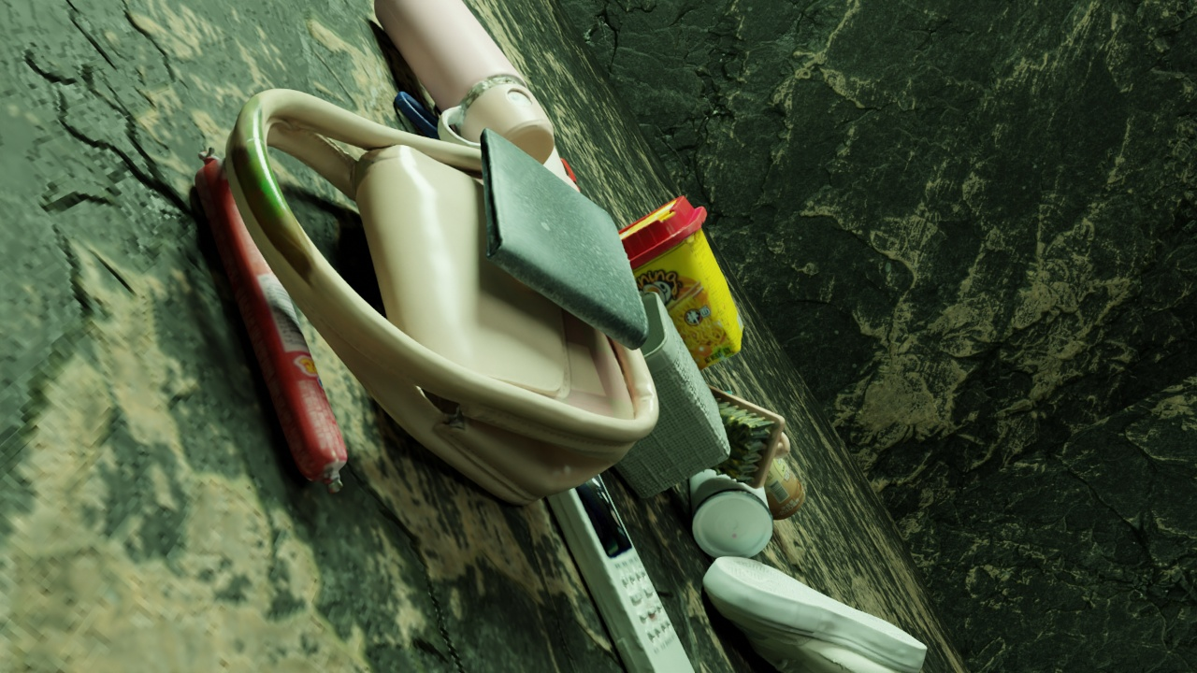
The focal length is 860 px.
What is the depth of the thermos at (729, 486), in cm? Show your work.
Edges: (730, 394), (714, 558)
Actual size parallel to the image plane ≈ 15.5 cm
Size in the image = √((730 - 714)² + (558 - 394)²) = 165 px
Depth = focal length × actual size / size in the image = 860 × 15.5 / 165 = 80.8 cm
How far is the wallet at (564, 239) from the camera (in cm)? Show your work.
Edges: (485, 129), (640, 347)
Actual size parallel to the image plane ≈ 14.1 cm
Size in the image = √((640 - 485)² + (347 - 129)²) = 267 px
Depth = focal length × actual size / size in the image = 860 × 14.1 / 267 = 45.4 cm
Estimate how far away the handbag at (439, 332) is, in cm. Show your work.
Edges: (275, 90), (584, 482)
Actual size parallel to the image plane ≈ 24.1 cm
Size in the image = √((584 - 275)² + (482 - 90)²) = 499 px
Depth = focal length × actual size / size in the image = 860 × 24.1 / 499 = 41.5 cm
